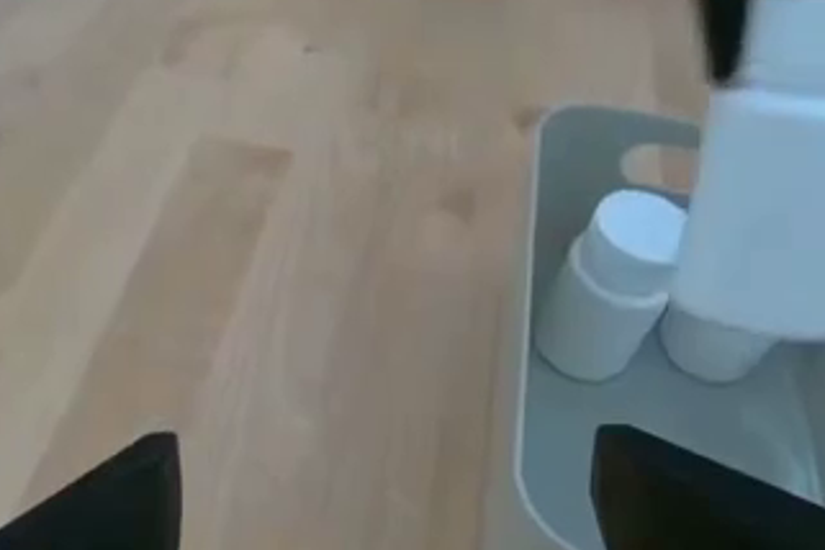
In the left-right direction, the basket at (556,479) is displaced from the claw by 8.2 cm right.
Depth-wise, along the approach, the basket at (556,479) lies in front of the fingers by 17.0 cm.
In this camera frame, the fingers aim at the basket at (556,479) once they move down.
